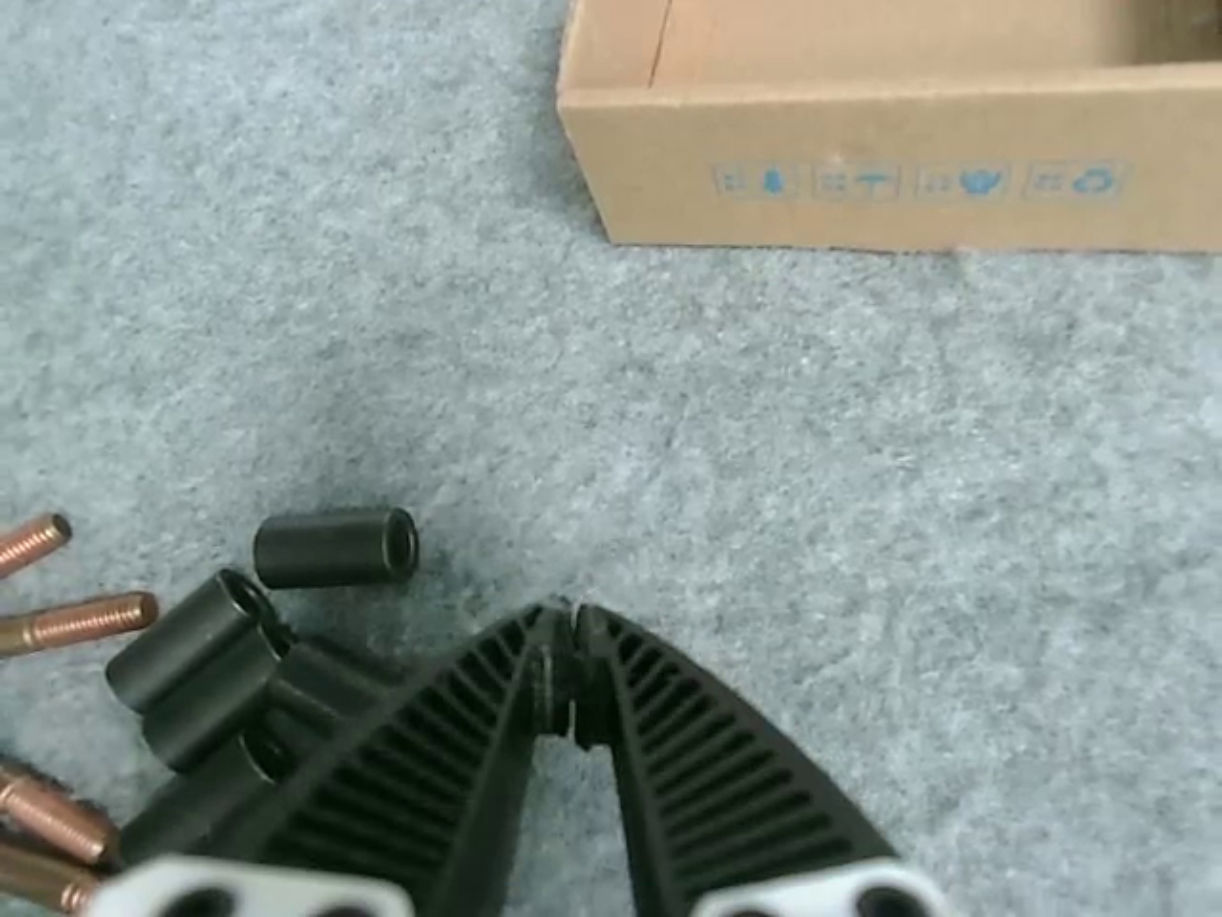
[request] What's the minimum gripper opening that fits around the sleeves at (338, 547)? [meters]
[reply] 0.017 m.
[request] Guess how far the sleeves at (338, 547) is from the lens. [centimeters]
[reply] 19.6 cm.
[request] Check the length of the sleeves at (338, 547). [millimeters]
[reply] 38 mm.
